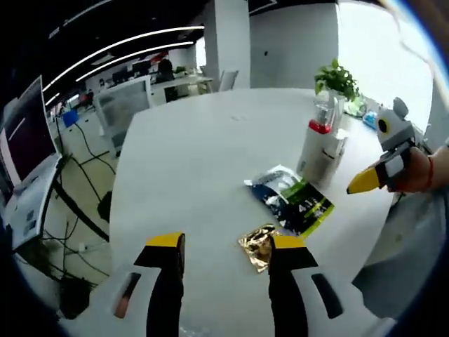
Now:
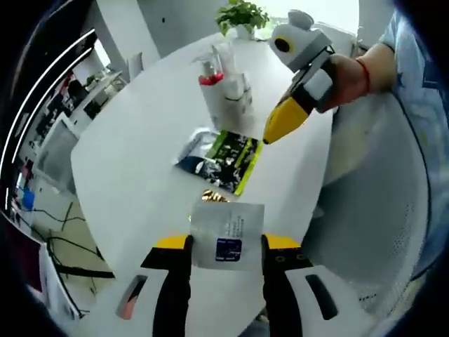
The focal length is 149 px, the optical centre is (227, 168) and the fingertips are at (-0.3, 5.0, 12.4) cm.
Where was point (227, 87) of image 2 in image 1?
[329, 142]
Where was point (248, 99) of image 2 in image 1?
[337, 162]
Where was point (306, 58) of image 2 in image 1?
[394, 142]
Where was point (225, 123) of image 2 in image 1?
[310, 174]
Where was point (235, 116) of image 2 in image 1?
[322, 171]
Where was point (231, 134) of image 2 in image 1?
[309, 186]
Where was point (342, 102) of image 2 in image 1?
[405, 190]
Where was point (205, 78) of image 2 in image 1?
[316, 125]
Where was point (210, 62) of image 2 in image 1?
[326, 112]
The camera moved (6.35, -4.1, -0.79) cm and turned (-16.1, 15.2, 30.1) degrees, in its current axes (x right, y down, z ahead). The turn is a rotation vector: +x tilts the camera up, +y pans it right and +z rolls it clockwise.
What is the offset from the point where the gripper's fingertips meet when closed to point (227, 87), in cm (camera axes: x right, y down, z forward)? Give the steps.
Match in image 1: (329, 142)
Lens distortion: too large to triangulate
Depth by eye ~ 22.5 cm
Right of the camera ~ 0.1 cm
Down from the camera ~ -13.7 cm
From the fingertips = (right, down, depth) - fingertips = (0.1, -13.7, 22.5) - (-0.3, 5.0, 12.4) = (0.4, -18.7, 10.1) cm
Between the fingers? no
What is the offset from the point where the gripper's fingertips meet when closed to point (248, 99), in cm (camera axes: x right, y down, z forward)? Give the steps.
Match in image 1: (337, 162)
Lens distortion: too large to triangulate
Depth by eye ~ 26.4 cm
Right of the camera ~ 4.0 cm
Down from the camera ~ -13.3 cm
From the fingertips = (right, down, depth) - fingertips = (4.0, -13.3, 26.4) - (-0.3, 5.0, 12.4) = (4.3, -18.3, 14.0) cm
Between the fingers? no
